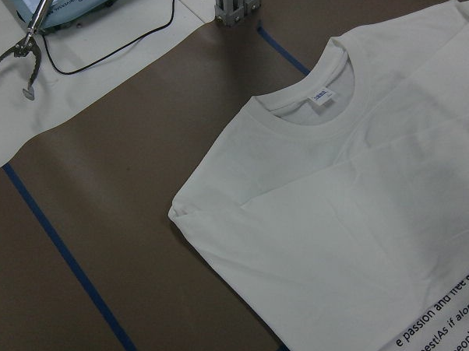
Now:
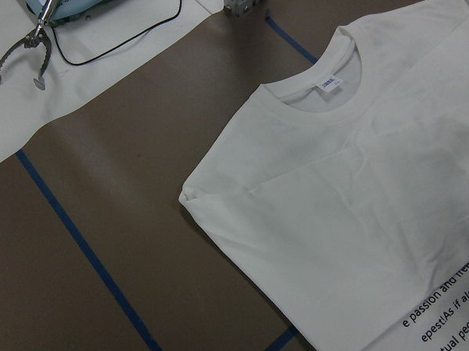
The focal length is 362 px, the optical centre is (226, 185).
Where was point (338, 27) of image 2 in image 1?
[331, 38]
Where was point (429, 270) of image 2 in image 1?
[423, 288]
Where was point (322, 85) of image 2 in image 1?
[315, 98]
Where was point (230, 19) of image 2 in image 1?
[222, 30]
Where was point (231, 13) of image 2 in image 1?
[223, 23]
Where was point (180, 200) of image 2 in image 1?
[169, 216]
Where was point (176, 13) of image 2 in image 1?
[168, 21]
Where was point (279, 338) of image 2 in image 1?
out of view
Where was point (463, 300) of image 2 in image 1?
[458, 319]
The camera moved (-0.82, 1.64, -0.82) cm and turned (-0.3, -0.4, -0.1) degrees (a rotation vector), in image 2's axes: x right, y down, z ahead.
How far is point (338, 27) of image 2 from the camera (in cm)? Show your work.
In image 1: (331, 38)
Lens distortion: small
Corrected for the turn = (331, 38) rotated by (0.3, 0.4, 0.1) degrees = (334, 36)
Shift in y = 36 − 27 = 9 px, too small to triangulate
Depth ≈ 53.3 cm
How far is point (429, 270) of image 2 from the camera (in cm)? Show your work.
In image 1: (423, 288)
Lens distortion: small
Corrected for the turn = (423, 288) rotated by (0.3, 0.4, 0.1) degrees = (426, 287)
Shift in y = 287 − 270 = 17 px
Pixels from centre = 287 − 185 = 102 px
Depth = (focal length × move down − pixels from centre × move ahead) / shift = (362 × 1.64 − 102 × (-0.82)) / 17 = (593.68 − (-83.64)) / 17 = 677.32 / 17 = 39.8 cm
